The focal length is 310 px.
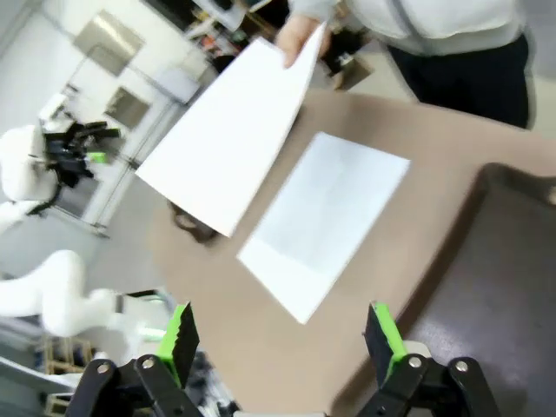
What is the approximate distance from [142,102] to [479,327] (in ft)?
13.55

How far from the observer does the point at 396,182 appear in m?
0.45

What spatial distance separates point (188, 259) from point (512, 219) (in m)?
0.65

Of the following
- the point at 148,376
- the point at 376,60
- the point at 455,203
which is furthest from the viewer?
the point at 376,60

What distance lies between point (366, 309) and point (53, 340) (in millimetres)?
3760

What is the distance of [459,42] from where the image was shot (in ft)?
1.40

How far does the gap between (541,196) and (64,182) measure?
849 millimetres

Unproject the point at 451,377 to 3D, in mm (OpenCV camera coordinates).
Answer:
(54, 51, 80)

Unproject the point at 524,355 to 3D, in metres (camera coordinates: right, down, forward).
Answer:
(0.262, 0.150, 0.237)

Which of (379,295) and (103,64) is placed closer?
(379,295)

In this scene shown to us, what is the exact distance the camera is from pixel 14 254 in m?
3.18

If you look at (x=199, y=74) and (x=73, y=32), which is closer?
(x=73, y=32)

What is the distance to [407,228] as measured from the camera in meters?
0.41

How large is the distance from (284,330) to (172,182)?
0.907 ft

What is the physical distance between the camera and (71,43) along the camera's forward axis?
2722mm

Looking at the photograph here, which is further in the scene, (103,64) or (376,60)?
(103,64)

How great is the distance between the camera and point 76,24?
2.65m

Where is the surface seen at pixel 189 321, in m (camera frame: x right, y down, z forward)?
(-0.040, 0.046, 0.129)

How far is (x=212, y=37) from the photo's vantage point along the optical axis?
2.55m

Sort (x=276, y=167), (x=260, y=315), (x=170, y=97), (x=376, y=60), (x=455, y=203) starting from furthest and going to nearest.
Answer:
(x=170, y=97)
(x=376, y=60)
(x=276, y=167)
(x=260, y=315)
(x=455, y=203)

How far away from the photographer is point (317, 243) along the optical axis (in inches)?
19.59

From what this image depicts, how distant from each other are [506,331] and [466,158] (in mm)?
244

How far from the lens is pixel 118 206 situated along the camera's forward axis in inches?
152.39
